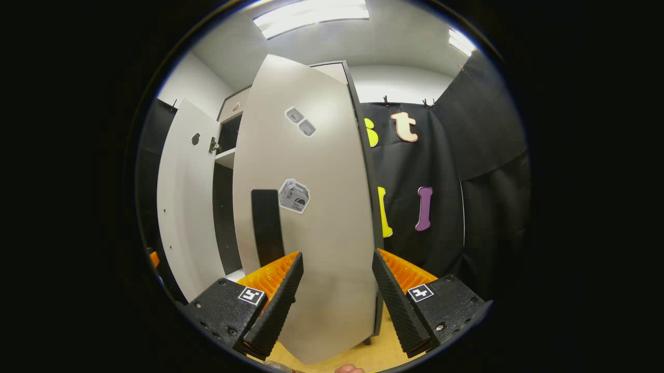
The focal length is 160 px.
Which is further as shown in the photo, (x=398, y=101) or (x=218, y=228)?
(x=398, y=101)

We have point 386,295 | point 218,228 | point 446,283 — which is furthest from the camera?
point 218,228

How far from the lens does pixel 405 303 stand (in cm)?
6.0

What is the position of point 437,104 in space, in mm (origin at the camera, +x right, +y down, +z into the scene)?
(839, -861, 760)

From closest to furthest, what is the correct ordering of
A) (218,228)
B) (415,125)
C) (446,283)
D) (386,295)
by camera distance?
(446,283) → (386,295) → (218,228) → (415,125)

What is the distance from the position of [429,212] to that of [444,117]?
0.835 m

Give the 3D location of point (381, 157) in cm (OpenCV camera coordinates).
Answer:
(29.5, -28.4, 89.4)

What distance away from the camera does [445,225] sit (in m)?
0.818

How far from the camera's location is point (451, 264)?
30.62 inches

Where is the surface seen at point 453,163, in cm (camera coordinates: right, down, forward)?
(84.2, -28.1, 80.4)

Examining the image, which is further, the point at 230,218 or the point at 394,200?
the point at 394,200

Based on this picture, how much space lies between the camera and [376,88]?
3.049 ft

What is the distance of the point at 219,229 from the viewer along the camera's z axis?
1.394ft

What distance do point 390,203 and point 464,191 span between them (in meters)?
0.586

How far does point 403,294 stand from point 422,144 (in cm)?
106.8

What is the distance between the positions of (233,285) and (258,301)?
24mm

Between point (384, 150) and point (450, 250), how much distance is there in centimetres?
92.2

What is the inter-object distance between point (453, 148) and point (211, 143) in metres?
1.366

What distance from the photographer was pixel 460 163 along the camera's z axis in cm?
75.3

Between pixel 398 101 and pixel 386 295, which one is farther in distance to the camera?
pixel 398 101

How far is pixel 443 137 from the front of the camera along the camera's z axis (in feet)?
2.672

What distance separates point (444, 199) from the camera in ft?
2.704

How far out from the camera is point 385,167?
886 mm
